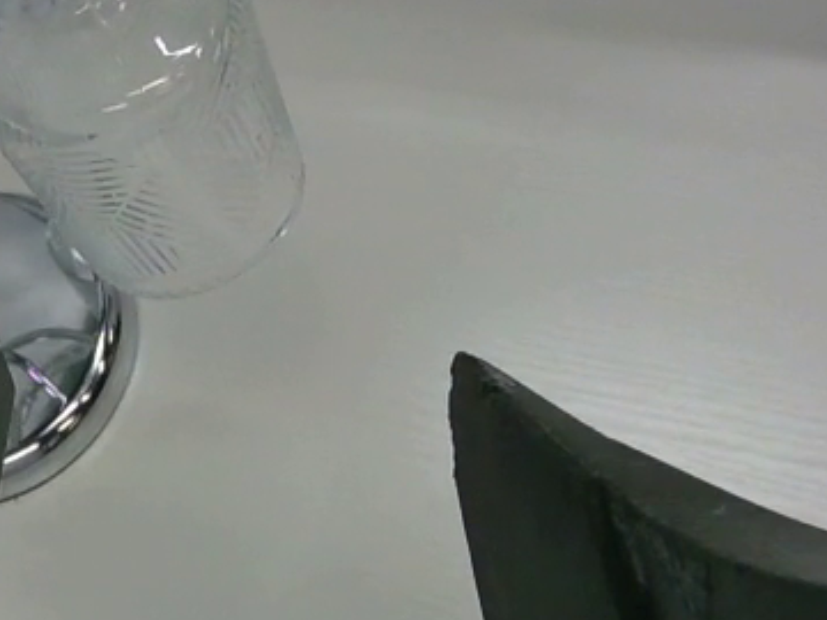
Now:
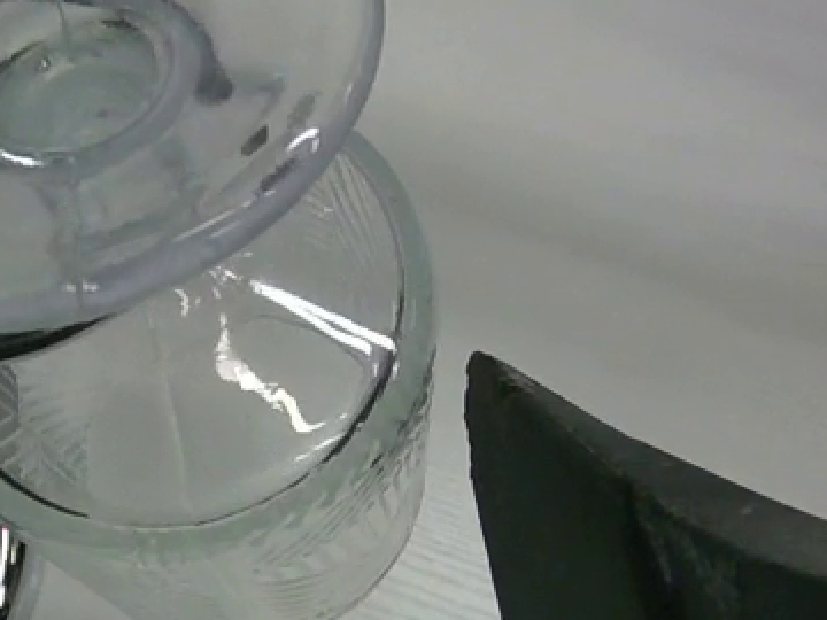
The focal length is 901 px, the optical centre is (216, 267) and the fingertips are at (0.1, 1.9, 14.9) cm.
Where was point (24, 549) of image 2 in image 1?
[115, 332]
